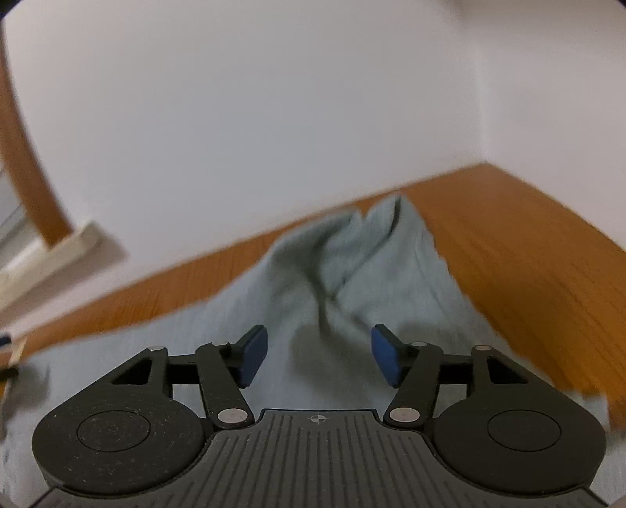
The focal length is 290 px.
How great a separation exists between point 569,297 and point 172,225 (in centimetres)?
52.3

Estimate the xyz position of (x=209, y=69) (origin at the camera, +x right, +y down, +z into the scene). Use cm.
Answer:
(-14.4, -24.3, 28.9)

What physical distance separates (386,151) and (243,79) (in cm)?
23.3

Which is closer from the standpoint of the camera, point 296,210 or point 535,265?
point 535,265

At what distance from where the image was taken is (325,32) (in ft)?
0.970

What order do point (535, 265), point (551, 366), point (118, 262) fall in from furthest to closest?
point (118, 262) → point (535, 265) → point (551, 366)

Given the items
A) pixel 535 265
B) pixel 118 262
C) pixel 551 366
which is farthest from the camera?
pixel 118 262

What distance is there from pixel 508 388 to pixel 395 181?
42.8 cm

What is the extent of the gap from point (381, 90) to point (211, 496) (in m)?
0.445

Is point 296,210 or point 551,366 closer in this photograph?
point 551,366

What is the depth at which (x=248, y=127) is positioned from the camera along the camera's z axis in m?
0.349

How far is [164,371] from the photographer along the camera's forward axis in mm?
73

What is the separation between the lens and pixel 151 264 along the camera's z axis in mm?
419

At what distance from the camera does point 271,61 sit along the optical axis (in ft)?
1.004

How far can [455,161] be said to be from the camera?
45.8cm

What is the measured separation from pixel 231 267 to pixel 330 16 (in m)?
0.376

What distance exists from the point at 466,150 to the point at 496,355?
18.79 inches

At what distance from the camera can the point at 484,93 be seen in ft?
1.279

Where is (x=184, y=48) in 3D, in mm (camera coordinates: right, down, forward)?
(-173, -266, 261)

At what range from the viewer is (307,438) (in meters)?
0.053

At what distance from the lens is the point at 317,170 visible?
410mm

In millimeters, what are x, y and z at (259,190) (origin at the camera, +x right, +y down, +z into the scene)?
(-92, -104, 403)
